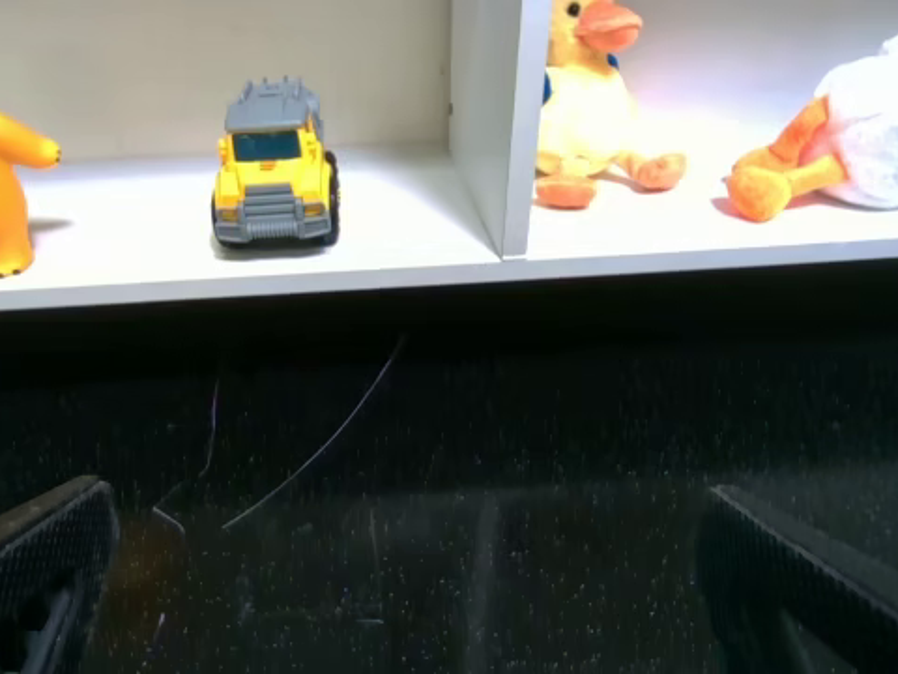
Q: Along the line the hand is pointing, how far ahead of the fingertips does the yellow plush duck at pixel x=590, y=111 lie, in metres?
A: ~0.31 m
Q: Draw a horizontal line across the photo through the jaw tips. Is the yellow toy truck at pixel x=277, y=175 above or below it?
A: above
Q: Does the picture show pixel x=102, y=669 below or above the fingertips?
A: below
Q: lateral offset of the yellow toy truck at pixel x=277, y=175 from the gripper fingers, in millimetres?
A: left by 56 mm
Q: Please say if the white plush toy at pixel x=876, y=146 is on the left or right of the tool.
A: right
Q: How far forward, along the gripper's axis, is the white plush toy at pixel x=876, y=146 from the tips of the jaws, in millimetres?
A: ~255 mm
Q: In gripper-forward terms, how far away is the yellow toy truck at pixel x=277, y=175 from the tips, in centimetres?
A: ~22 cm
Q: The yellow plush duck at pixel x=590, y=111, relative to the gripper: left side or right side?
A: right
